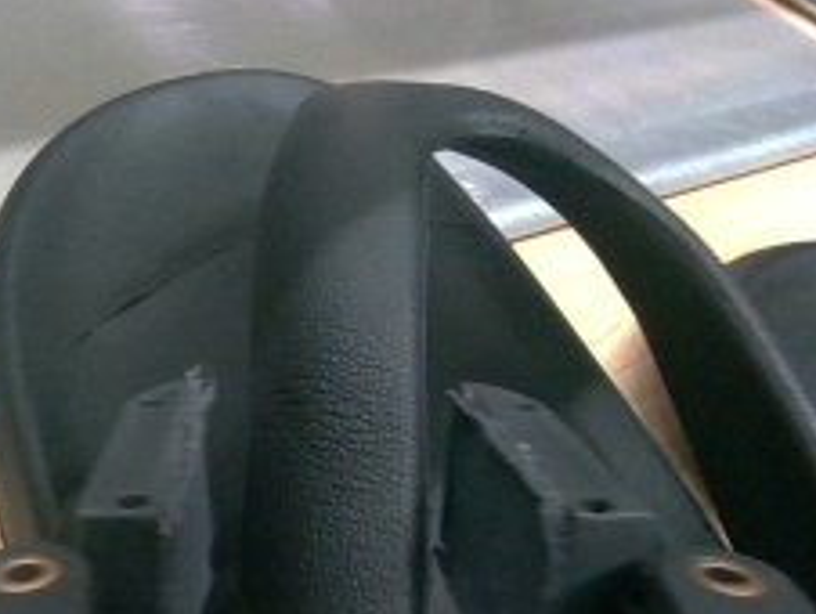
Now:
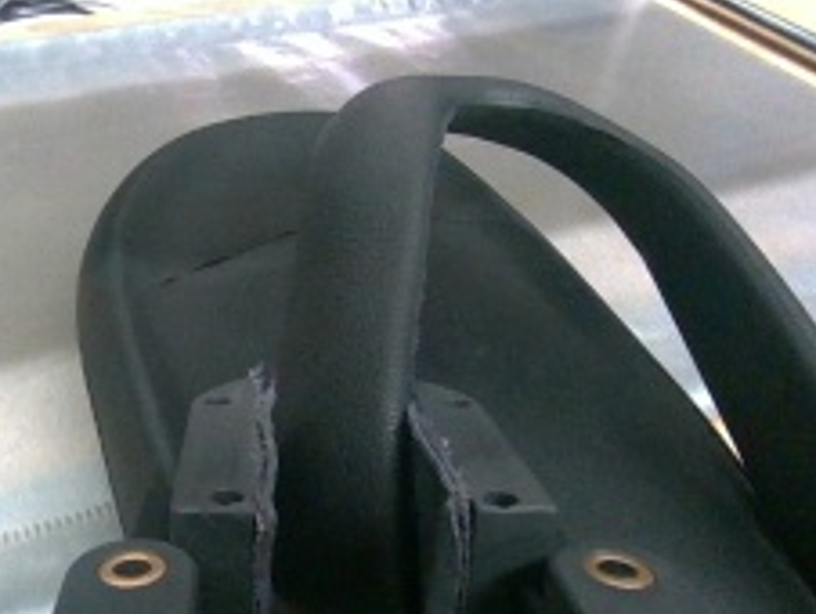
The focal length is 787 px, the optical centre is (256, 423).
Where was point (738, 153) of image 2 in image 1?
[605, 7]
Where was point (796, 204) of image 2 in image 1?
[651, 51]
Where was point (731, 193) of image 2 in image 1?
[595, 40]
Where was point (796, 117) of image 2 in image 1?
out of view
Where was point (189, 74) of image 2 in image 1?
out of view
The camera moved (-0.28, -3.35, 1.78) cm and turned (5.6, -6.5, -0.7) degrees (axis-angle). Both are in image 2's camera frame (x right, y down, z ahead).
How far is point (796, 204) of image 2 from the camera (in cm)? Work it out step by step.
Match in image 1: (651, 51)
Lens distortion: small
With the camera's turn undone = (651, 51) rotated by (-5.6, 6.5, 0.7) degrees = (755, 126)
Parallax in y = 126 - 204 = -78 px
Pixels from centre = 126 - 423 = -297 px
Depth = (focal length · move down - pixels from centre · move ahead) / parallax = (787 · (-3.35) - (-297) · 1.78) / (-78) = (-2636.45 - (-528.66)) / (-78) = -2107.79 / (-78) = 27.0 cm
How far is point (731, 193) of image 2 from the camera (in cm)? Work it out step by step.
Match in image 1: (595, 40)
Lens distortion: small
With the camera's turn undone = (595, 40) rotated by (-5.6, 6.5, 0.7) degrees = (694, 117)
Parallax in y = 117 - 193 = -76 px
Pixels from centre = 117 - 423 = -306 px
Depth = (focal length · move down - pixels from centre · move ahead) / parallax = (787 · (-3.35) - (-306) · 1.78) / (-76) = (-2636.45 - (-544.68)) / (-76) = -2091.77 / (-76) = 27.5 cm
